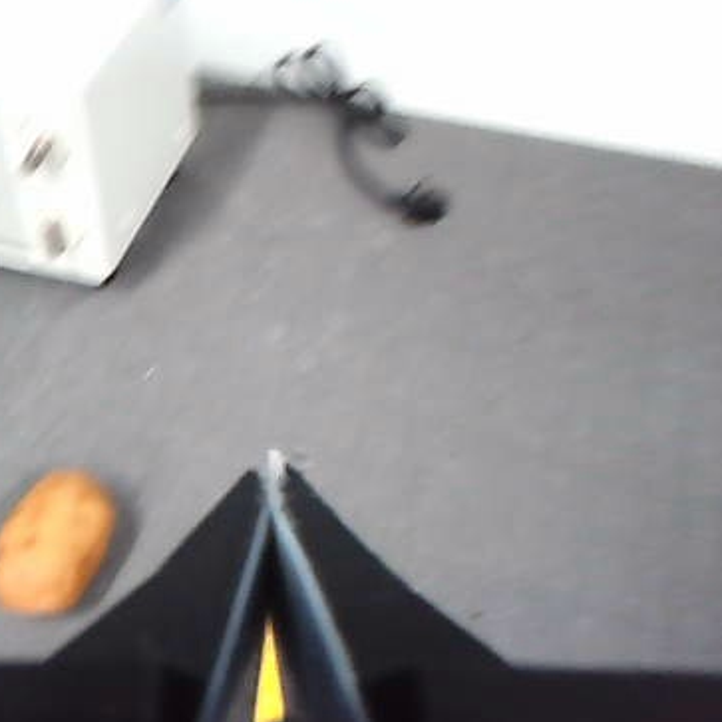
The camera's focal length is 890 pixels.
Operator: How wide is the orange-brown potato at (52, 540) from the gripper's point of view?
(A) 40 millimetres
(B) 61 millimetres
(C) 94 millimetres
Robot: B
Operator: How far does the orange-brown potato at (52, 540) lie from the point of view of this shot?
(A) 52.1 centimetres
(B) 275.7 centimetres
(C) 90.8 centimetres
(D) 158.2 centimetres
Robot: A
